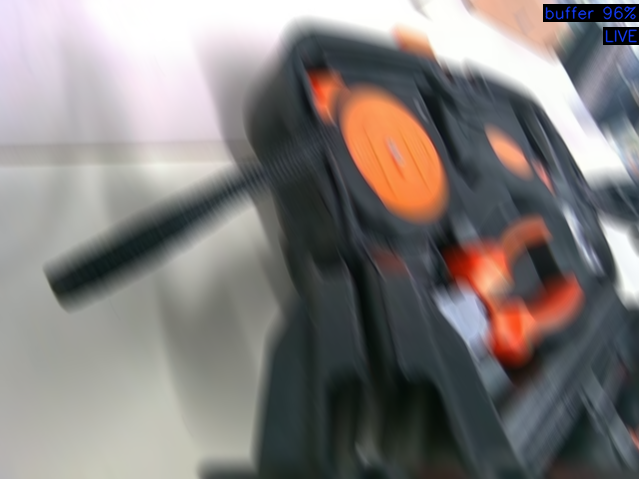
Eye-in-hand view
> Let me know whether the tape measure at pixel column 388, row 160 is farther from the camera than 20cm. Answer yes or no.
no
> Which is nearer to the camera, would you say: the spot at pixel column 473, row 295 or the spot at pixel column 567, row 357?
the spot at pixel column 473, row 295
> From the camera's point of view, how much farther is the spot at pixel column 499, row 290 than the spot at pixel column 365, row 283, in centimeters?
approximately 7.5cm
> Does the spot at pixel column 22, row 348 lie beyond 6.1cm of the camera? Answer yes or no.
yes
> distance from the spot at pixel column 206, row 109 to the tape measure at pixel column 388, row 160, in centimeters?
approximately 6.9cm
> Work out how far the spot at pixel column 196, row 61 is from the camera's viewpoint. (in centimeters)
approximately 14.9cm
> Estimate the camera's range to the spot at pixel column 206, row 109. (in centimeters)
approximately 14.3cm
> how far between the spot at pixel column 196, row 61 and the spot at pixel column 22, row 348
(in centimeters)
approximately 11.5cm
